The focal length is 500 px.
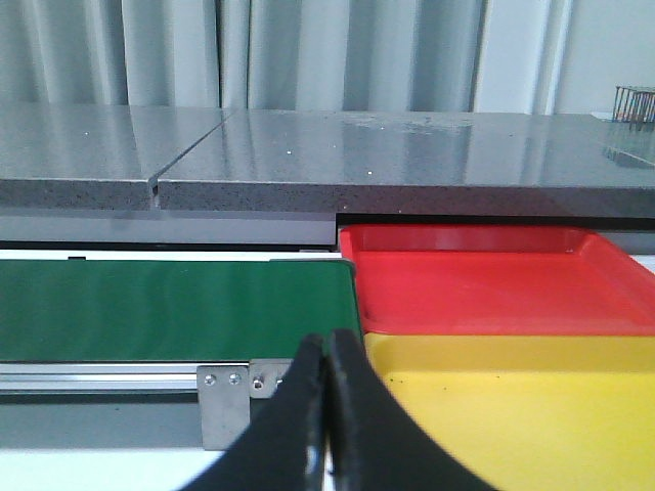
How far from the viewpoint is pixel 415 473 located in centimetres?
6.3

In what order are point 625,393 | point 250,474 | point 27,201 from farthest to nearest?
point 27,201, point 625,393, point 250,474

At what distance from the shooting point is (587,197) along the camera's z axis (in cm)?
61.0

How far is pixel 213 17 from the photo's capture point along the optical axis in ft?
3.76

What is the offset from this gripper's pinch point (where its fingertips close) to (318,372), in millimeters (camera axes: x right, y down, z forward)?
(-4, -7, -25)

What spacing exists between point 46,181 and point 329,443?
615 millimetres

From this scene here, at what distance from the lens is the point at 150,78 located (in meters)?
1.20

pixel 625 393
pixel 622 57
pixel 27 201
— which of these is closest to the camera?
pixel 625 393

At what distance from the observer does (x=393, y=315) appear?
0.50 m

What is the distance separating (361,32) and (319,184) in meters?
0.71

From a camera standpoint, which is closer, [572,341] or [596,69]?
[572,341]

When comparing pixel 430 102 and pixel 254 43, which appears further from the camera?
pixel 430 102

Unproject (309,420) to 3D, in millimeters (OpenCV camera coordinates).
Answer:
(-2, 29, 77)

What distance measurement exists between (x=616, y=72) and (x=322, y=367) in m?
1.30

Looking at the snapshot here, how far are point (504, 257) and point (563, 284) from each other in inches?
3.24

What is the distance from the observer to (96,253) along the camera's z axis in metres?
0.64

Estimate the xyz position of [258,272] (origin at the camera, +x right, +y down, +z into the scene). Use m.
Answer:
(-0.058, 0.034, 0.442)

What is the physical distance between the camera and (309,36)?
1.19m

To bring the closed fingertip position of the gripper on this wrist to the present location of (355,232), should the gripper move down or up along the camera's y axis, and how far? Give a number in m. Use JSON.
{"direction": "up", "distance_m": 0.033}

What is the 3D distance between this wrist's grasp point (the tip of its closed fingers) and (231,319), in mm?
267

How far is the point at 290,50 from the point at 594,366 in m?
1.00

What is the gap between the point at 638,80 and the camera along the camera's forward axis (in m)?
1.15

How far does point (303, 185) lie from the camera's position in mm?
607

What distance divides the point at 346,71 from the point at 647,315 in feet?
2.86

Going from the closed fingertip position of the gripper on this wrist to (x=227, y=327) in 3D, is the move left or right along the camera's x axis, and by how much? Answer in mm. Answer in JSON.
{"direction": "left", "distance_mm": 72}

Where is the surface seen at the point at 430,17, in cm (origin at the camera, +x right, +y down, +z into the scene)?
(24.0, -48.9, 115.2)
